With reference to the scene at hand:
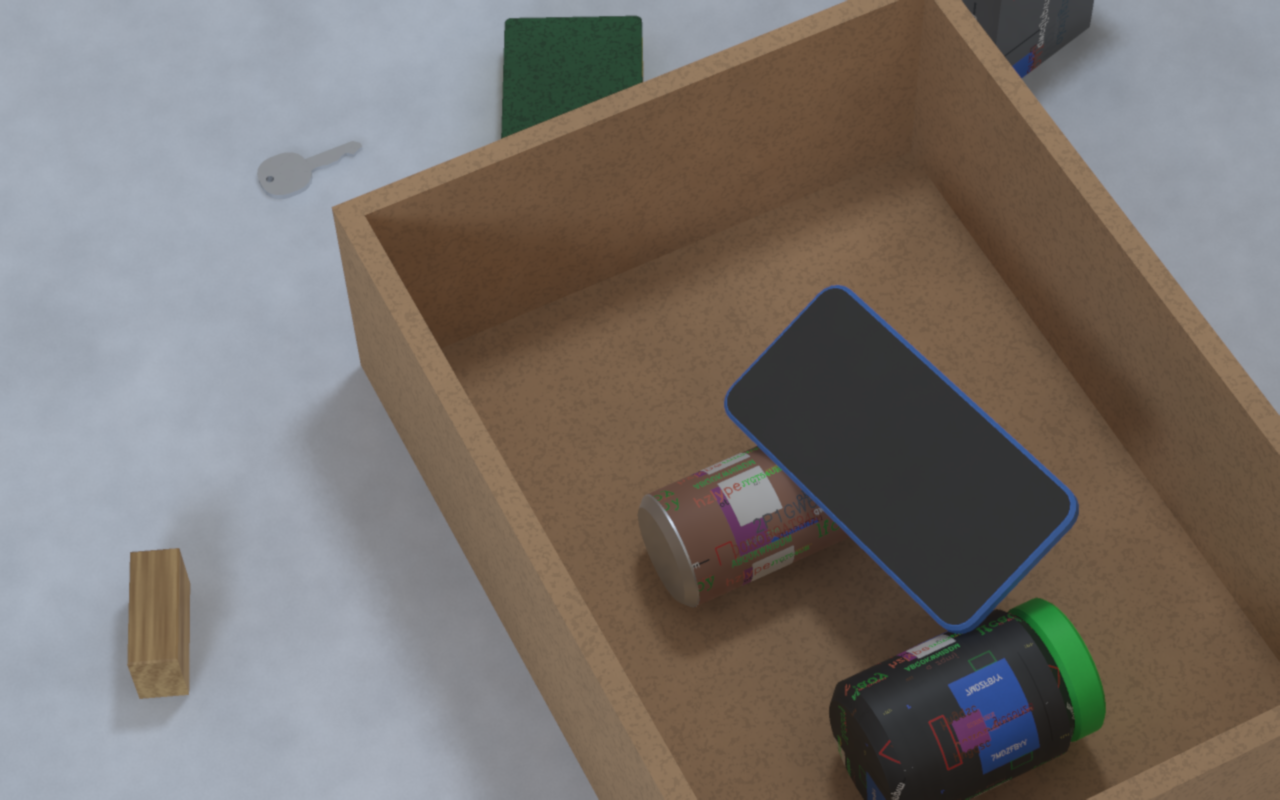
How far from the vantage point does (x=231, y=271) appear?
1.339 metres

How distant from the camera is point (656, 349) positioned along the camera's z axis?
1304 mm

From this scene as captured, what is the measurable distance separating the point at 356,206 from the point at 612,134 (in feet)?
0.397

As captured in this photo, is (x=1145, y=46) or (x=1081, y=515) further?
(x=1145, y=46)

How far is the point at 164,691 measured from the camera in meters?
1.206

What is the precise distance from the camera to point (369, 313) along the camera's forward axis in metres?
1.226

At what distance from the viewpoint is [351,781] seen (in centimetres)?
118.6

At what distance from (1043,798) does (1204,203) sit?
1.091 feet

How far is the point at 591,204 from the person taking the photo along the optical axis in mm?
1276

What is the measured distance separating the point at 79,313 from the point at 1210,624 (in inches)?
21.42

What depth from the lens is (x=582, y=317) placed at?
131.5 centimetres

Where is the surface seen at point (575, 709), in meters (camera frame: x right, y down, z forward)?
(-0.026, 0.127, 1.145)

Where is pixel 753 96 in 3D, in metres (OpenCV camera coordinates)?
(0.052, -0.138, 1.270)

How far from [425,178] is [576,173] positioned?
7.5cm

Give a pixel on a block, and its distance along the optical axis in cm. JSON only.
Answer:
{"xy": [159, 623], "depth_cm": 119.4}

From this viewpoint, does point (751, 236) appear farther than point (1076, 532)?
Yes

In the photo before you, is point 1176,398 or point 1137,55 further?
point 1137,55

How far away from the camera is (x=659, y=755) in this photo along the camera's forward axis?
105.6cm

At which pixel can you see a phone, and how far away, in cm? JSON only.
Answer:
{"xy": [901, 459], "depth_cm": 117.8}
